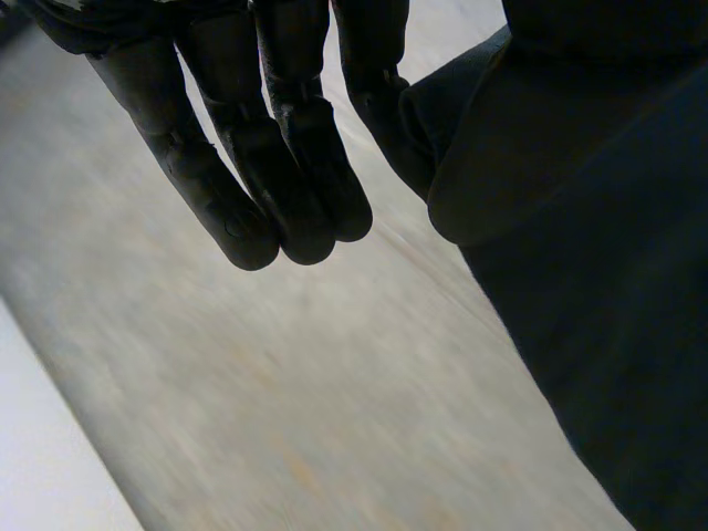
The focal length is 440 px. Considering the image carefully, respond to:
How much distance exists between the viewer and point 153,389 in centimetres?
63.0

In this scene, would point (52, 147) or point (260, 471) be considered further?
point (52, 147)

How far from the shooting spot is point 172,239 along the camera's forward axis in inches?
27.05

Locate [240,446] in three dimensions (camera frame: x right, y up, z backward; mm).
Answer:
(-157, -243, -592)

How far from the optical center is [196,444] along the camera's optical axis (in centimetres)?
60.2

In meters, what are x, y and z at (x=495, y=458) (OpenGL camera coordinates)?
(0.179, -0.242, -0.551)

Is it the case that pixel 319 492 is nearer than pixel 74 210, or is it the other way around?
pixel 319 492

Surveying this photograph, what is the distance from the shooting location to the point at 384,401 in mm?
584

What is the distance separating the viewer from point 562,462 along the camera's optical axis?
0.540 metres

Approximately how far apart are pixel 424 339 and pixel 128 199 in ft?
1.733

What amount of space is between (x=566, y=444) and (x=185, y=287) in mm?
575

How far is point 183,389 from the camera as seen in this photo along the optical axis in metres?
0.624

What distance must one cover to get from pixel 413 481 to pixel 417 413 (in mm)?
85

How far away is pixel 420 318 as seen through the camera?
1.985 feet

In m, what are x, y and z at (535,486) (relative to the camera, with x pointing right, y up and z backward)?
(0.226, -0.271, -0.538)

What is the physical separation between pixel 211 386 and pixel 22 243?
424 millimetres

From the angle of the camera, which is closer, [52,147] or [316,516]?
[316,516]

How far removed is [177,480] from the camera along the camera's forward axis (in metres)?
0.592

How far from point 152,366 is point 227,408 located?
13.5 centimetres

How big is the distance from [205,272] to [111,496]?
1.095 ft

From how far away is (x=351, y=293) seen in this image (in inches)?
24.65
